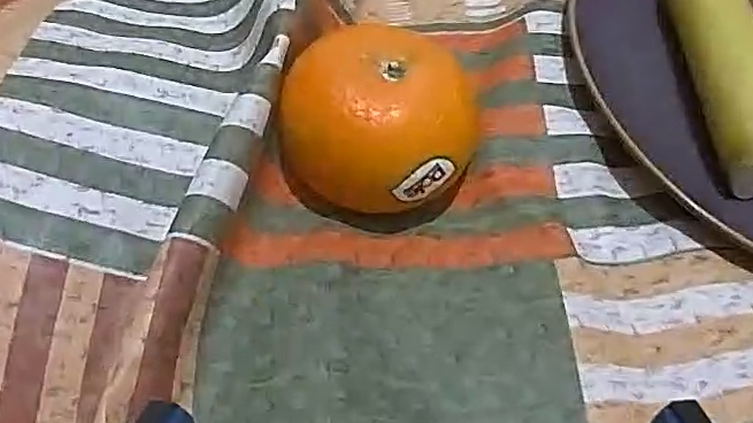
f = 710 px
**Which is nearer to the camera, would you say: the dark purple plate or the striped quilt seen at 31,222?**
The striped quilt.

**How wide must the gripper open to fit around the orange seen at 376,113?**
6.0 cm.

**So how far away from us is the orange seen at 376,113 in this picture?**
20.2 cm.

